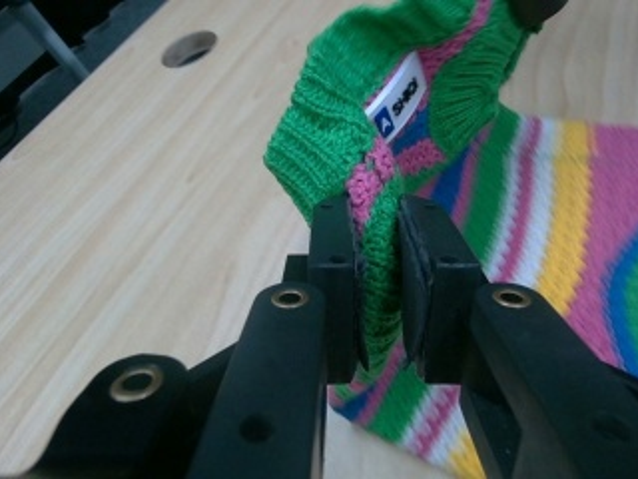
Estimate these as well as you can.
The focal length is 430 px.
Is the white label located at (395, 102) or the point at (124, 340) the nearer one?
the white label located at (395, 102)

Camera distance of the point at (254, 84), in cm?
30.6cm

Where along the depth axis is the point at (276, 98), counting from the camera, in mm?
290mm

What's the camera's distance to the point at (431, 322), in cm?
7.8cm

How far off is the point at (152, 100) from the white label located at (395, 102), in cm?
26.8cm

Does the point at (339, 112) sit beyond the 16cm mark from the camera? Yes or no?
no

